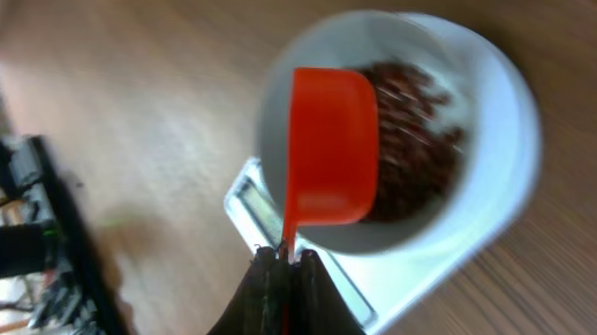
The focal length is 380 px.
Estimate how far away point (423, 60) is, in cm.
20.6
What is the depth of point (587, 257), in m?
0.20
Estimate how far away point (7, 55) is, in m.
0.72
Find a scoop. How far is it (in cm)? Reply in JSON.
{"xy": [334, 123], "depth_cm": 10.4}
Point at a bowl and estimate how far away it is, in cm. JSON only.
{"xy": [360, 38], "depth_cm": 20.5}
